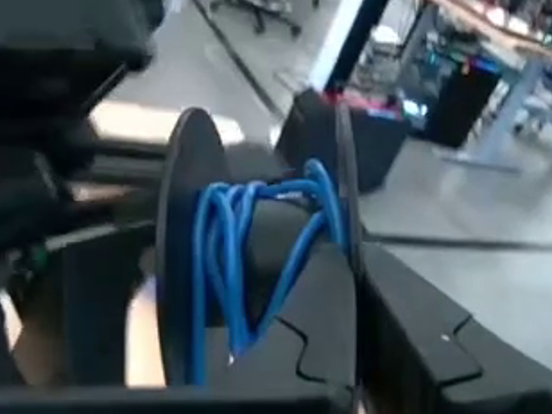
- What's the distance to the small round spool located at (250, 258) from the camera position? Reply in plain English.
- It's 0.12 m away.
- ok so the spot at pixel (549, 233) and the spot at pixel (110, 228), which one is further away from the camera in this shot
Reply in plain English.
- The spot at pixel (549, 233) sits farther back.
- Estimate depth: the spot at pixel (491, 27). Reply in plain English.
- Approximately 2.83 m.
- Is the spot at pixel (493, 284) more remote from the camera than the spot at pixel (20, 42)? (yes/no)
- Yes.
